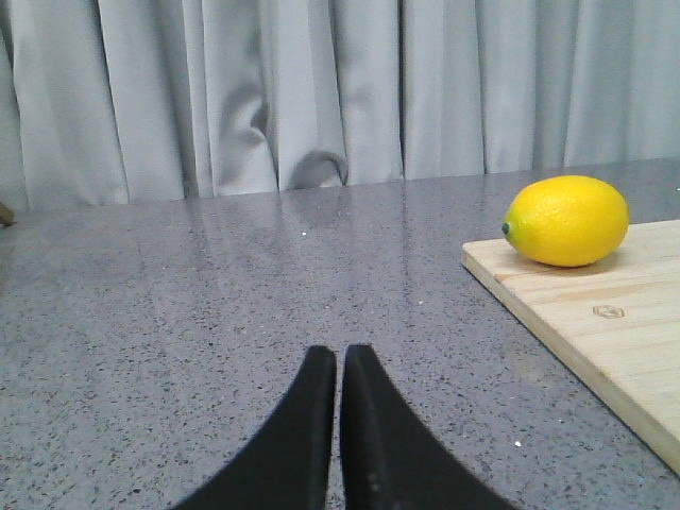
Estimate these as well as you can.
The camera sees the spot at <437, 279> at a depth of forty-two centimetres.
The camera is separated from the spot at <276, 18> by sixty-seven centimetres.
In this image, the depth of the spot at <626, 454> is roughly twenty-three centimetres.
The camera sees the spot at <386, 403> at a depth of nine centimetres.
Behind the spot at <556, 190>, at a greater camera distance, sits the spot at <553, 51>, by thirty-eight centimetres.
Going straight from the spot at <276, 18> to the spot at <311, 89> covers ten centimetres.
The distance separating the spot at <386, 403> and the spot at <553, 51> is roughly seventy-six centimetres.
